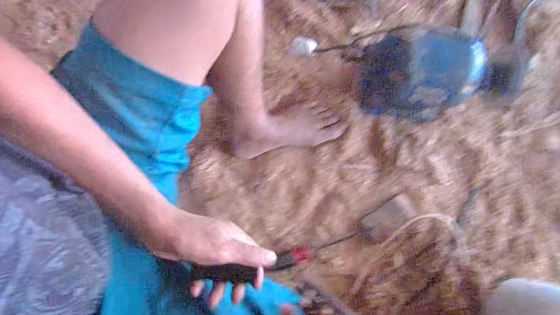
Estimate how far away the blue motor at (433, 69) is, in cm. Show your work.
Endpoints: (361, 70), (522, 81)
Physical span ~ 30.5 cm
Span in the image = sqrt((522 - 361)**2 + (81 - 70)**2) = 161 px
Focal length ~ 340 px
Depth = focal length * physical span / span in the image = 340 * 30.5 / 161 = 64.4 cm
